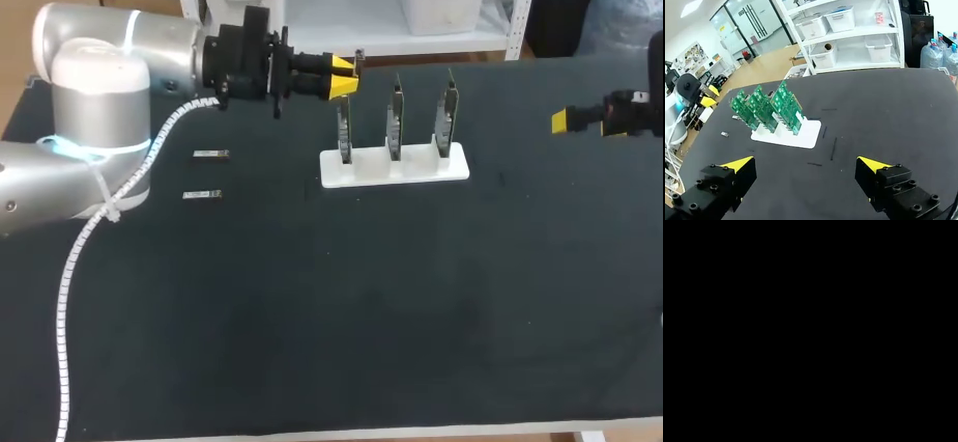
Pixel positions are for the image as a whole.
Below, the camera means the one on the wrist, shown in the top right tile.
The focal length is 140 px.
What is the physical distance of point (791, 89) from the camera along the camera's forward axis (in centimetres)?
52.7

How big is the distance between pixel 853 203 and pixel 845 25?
1.466 meters

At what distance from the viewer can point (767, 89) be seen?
0.607 meters

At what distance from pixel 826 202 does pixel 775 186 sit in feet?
0.415

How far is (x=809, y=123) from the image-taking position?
376 millimetres

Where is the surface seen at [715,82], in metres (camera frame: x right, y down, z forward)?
(-2.865, -0.831, 3.387)

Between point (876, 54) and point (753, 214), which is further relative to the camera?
point (876, 54)

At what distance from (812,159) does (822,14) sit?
4.863ft

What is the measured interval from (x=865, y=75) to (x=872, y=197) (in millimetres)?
415

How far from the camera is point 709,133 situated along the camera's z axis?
1.841 feet

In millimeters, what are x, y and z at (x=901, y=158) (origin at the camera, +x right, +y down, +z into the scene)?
(180, 97, 221)

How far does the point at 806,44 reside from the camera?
1.472 m

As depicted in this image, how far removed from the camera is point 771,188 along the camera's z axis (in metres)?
0.278

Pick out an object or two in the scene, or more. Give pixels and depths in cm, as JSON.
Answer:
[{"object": "boards", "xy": [765, 107], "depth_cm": 33.6}]

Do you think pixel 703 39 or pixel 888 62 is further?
pixel 703 39

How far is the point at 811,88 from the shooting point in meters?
0.485

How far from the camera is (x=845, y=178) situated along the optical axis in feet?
0.800

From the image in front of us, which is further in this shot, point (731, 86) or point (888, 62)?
point (731, 86)
